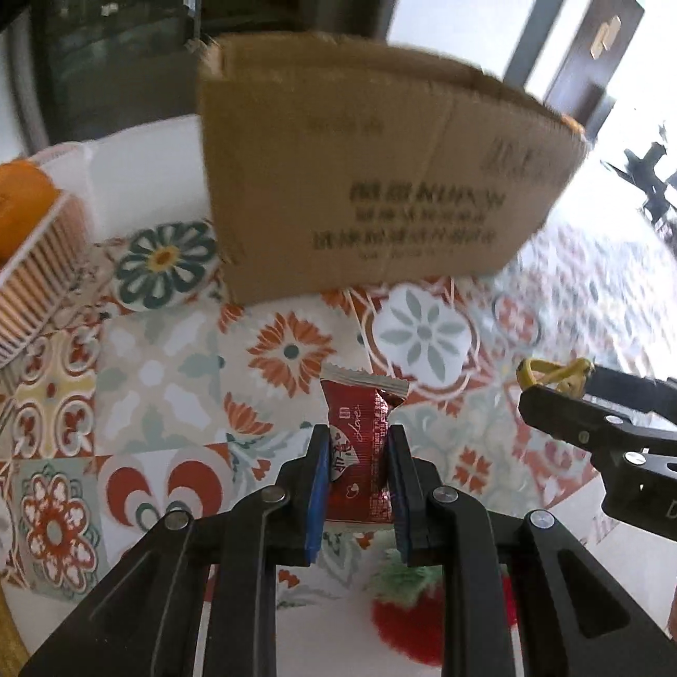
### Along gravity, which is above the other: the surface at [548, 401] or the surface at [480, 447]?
The surface at [548, 401].

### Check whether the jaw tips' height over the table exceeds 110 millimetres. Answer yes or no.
No.

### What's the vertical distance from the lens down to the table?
About 181 millimetres.

